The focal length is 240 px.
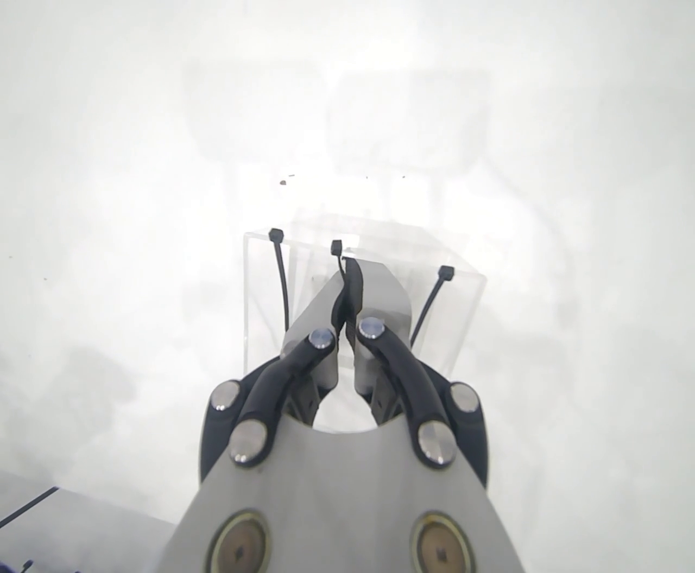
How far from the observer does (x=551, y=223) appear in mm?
117

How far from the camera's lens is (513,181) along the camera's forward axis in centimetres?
11.3

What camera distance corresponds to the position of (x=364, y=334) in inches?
3.20

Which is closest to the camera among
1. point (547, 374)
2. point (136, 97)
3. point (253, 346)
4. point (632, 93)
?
point (632, 93)

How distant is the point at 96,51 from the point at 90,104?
0.026 m

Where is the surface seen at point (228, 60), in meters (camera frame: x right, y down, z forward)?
(-0.063, -0.095, 0.110)

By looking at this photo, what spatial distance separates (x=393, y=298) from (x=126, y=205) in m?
0.167

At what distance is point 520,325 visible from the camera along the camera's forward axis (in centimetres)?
13.6

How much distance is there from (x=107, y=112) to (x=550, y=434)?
319 mm

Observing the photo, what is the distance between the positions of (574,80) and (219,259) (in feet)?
0.638

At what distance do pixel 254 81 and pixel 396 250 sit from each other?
0.104 meters

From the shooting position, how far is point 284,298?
0.151 meters

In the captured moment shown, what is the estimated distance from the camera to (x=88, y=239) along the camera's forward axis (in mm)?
155

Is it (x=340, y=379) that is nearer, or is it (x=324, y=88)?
(x=324, y=88)

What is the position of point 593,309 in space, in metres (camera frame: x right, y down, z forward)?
(0.120, 0.022, 0.128)

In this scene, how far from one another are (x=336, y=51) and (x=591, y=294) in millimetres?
170

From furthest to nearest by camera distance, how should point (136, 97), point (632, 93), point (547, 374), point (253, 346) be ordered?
1. point (253, 346)
2. point (547, 374)
3. point (136, 97)
4. point (632, 93)

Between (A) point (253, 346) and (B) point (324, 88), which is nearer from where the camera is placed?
(B) point (324, 88)

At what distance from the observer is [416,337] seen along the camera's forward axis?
147 mm

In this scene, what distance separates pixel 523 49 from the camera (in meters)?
0.096

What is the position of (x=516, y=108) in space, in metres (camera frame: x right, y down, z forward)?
(0.064, -0.068, 0.103)

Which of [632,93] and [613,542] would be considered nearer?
[632,93]

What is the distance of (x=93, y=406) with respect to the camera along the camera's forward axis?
0.216 m
